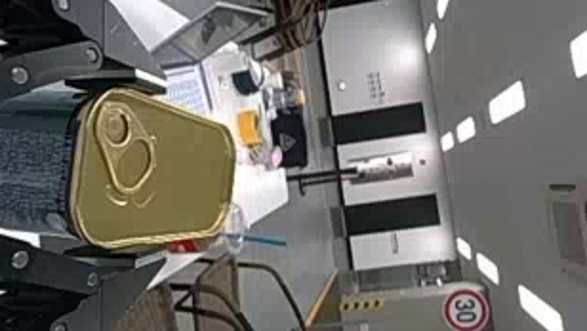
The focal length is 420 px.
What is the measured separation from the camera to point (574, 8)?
281.0 cm

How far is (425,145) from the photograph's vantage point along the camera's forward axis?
7.59 m

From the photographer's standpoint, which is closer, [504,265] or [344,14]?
[504,265]

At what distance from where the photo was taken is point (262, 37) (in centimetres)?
352.7

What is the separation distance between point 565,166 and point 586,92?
29.36 inches

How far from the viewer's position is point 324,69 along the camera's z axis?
24.971 feet

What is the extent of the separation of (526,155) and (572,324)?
1.66m

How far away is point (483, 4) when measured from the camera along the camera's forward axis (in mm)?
4671

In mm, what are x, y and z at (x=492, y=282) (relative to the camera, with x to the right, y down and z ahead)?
(2944, 1738, 5824)

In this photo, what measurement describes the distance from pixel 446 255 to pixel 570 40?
5644mm

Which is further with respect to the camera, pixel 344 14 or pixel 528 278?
pixel 344 14

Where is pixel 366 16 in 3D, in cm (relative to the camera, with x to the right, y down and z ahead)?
(134.7, -273.2, 743.6)

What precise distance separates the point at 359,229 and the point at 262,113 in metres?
6.63

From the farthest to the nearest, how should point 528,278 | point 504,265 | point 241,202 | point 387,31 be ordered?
point 387,31, point 504,265, point 528,278, point 241,202

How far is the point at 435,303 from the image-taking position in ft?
18.35

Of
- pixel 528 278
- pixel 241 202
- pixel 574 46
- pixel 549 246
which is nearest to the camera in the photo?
pixel 241 202

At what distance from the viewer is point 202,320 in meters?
1.51

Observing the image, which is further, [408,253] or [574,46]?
[408,253]

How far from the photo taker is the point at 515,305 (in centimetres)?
501.7

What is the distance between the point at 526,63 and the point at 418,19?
393.9 cm

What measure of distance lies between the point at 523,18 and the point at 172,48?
3914 millimetres

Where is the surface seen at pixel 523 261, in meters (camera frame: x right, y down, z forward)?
(2.660, 1.119, 4.524)

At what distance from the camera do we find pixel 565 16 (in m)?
2.94
